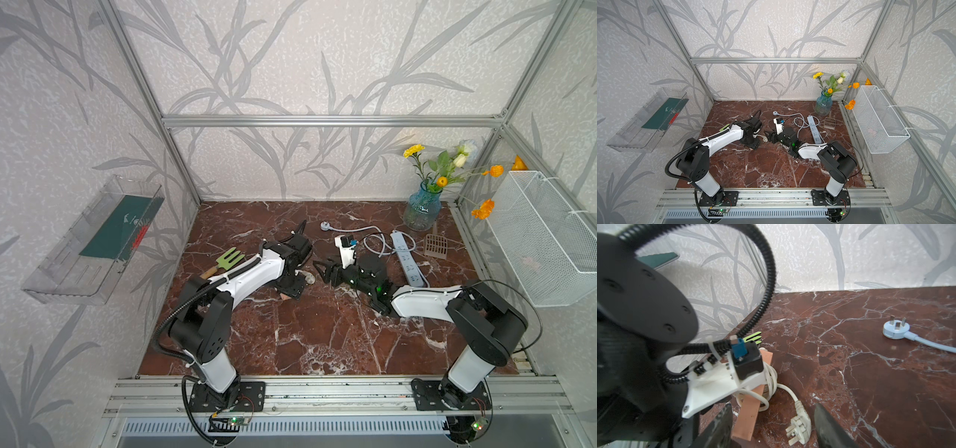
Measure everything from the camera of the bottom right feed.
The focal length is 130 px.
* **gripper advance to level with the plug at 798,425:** 0.05 m
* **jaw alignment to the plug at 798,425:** 0.04 m to the right and 0.11 m down
